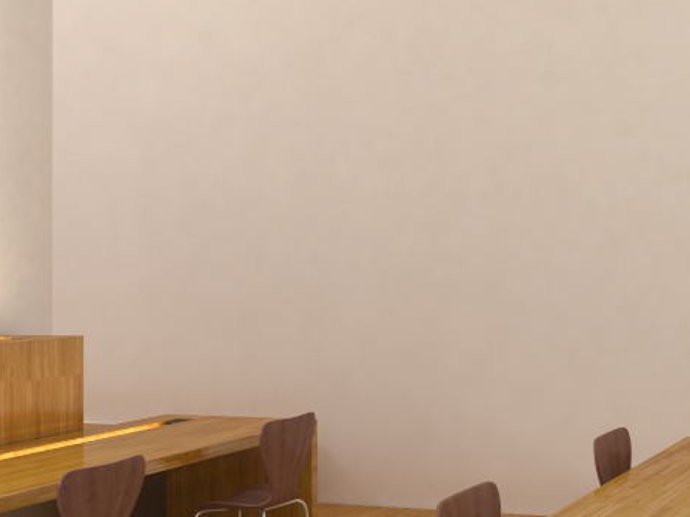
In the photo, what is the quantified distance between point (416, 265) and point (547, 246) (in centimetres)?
72

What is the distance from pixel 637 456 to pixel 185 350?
2.61 metres

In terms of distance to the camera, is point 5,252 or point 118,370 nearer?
point 5,252

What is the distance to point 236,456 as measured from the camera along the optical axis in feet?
19.1

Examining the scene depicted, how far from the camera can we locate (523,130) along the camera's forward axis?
6549 mm

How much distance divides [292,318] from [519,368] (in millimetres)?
1310

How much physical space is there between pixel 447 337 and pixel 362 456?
2.60 feet

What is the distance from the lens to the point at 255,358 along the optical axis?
23.9ft

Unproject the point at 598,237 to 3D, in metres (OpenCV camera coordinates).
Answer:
(1.23, -0.10, 6.37)

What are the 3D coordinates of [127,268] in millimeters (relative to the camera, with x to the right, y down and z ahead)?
(-1213, 53, 7671)

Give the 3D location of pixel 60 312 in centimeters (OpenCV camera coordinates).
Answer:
(-162, 30, 789)

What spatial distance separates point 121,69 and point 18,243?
205 cm

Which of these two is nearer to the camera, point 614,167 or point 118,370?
point 614,167

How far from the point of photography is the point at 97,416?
7.77 metres

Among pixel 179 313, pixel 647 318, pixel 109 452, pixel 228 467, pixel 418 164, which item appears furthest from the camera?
pixel 179 313

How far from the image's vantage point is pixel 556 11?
6461 mm

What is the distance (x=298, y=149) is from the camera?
23.5ft

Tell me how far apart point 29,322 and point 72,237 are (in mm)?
1958

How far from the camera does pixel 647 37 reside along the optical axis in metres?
6.24

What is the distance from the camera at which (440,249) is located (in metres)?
6.77

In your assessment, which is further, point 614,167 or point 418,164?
point 418,164

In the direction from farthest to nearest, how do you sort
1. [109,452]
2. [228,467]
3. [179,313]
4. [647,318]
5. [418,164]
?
[179,313] → [418,164] → [647,318] → [228,467] → [109,452]

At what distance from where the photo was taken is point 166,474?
5976 mm
